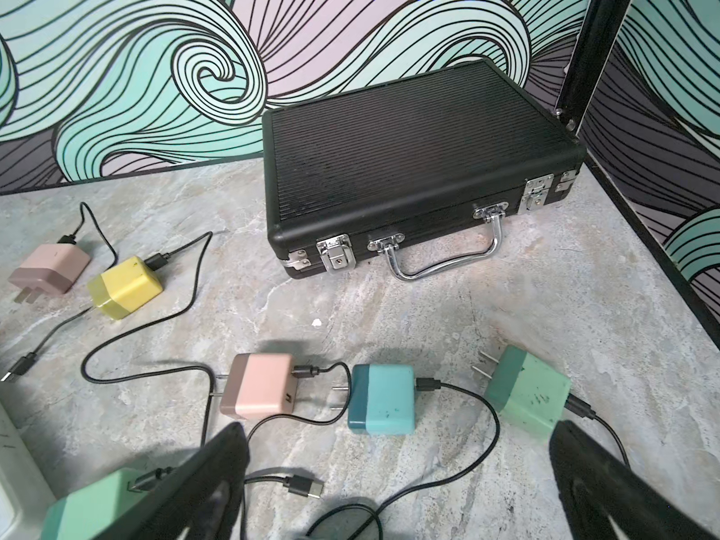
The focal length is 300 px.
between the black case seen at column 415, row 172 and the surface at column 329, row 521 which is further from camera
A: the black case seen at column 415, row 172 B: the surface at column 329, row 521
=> A
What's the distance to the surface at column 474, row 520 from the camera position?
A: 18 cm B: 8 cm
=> A
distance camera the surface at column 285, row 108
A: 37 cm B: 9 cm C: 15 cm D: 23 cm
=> A
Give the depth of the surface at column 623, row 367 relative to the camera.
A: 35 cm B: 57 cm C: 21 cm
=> C
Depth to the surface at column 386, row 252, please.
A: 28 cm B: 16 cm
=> A
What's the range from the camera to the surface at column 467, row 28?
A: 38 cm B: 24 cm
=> A
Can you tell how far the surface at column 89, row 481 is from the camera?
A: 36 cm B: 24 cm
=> B
